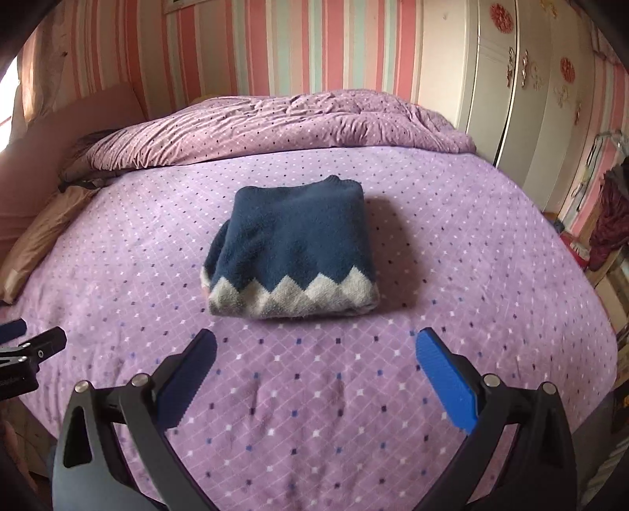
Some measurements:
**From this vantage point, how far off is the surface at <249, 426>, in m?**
Around 0.23 m.

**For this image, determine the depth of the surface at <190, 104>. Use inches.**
The surface at <190, 104> sits about 52 in away.

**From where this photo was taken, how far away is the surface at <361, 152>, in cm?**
Around 80 cm.

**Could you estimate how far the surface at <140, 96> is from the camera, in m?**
The depth is 1.24 m.

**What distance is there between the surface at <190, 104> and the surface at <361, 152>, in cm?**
Roughly 139 cm.

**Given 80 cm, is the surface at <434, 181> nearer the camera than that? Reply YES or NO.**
YES

